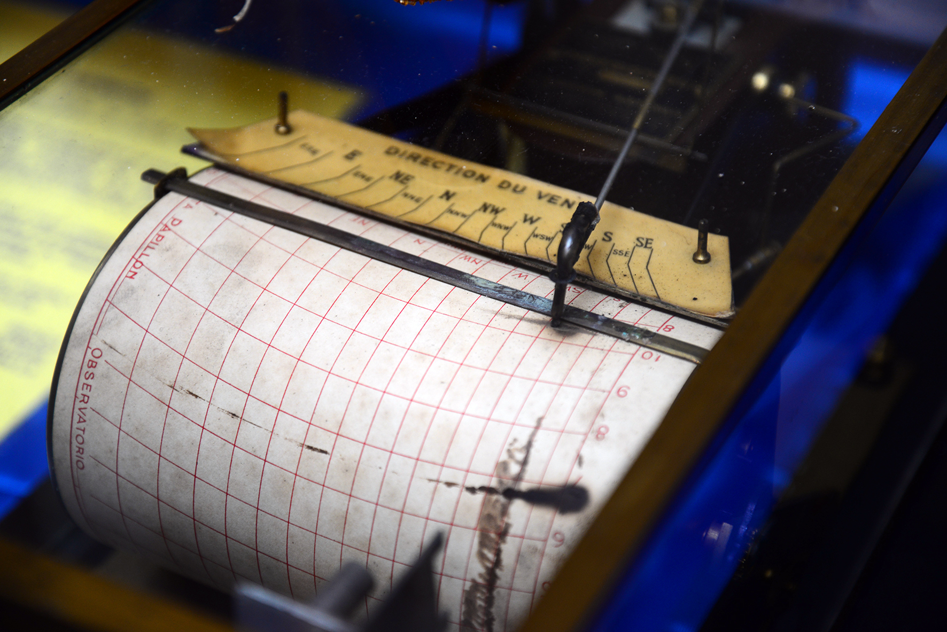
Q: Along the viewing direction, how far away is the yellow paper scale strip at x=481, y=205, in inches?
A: 14.3
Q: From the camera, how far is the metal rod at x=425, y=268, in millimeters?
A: 342
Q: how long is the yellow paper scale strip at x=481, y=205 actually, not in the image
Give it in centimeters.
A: 16.5
